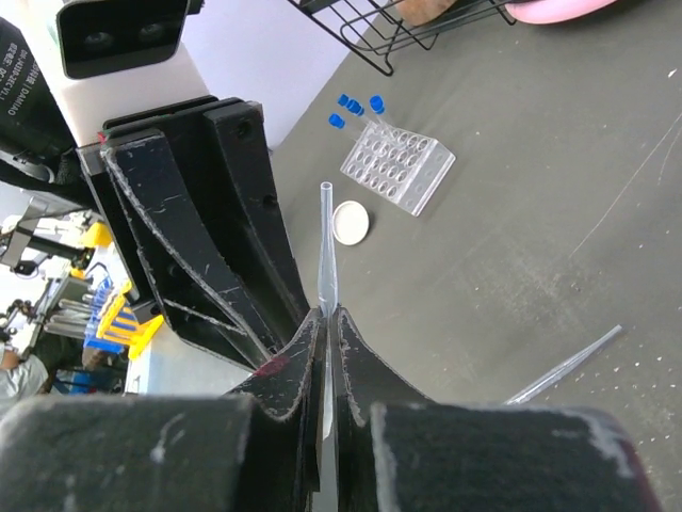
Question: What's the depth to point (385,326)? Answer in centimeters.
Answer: Around 42.2 centimeters.

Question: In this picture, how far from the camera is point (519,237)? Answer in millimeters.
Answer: Around 345 millimeters.

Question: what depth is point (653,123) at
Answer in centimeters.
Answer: Around 29.7 centimeters.

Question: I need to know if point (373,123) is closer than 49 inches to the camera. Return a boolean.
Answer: True

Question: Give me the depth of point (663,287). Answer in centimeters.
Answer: Around 25.6 centimeters.

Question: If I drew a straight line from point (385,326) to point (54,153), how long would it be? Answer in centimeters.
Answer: Around 31.1 centimeters.

